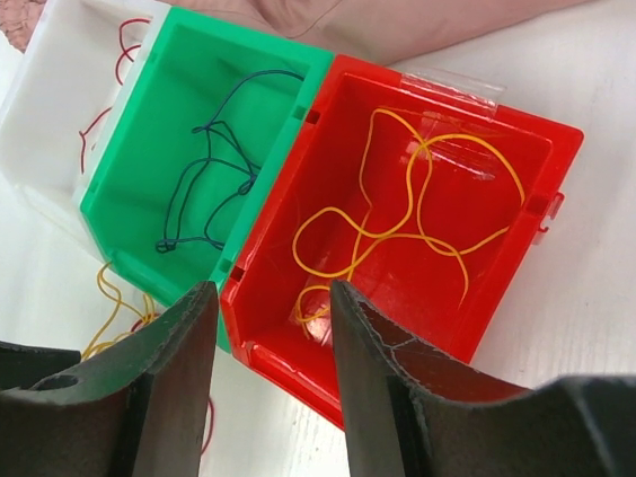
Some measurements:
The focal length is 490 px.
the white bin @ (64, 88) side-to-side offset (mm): left 167
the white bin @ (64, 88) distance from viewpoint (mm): 387
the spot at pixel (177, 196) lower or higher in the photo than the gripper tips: higher
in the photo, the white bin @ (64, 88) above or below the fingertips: above
